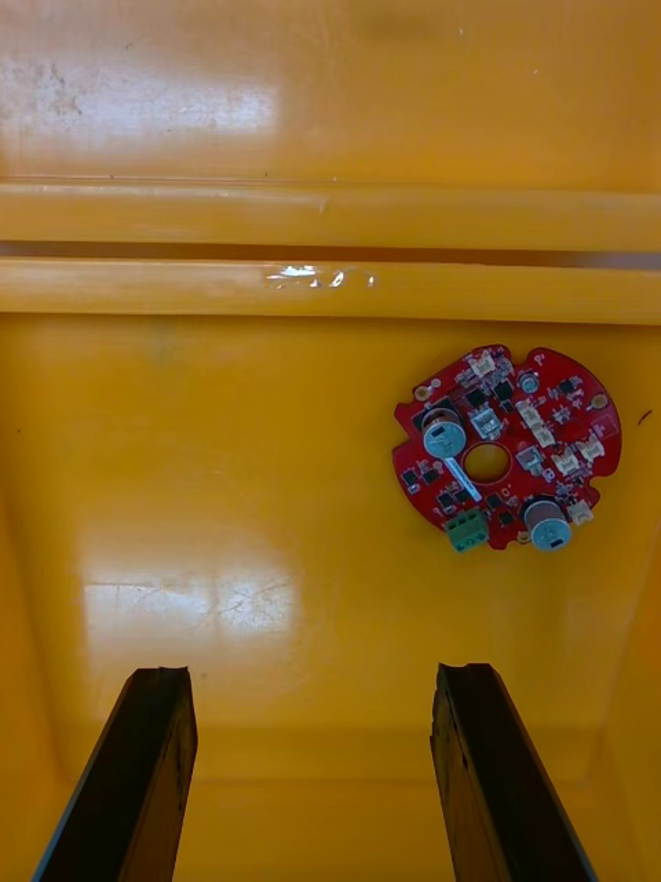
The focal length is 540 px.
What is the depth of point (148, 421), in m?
0.23
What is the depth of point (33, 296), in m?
0.15
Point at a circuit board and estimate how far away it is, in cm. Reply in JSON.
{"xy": [554, 427], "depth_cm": 21.7}
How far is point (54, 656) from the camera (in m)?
0.27
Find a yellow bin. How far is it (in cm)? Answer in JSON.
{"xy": [214, 290], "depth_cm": 15.0}
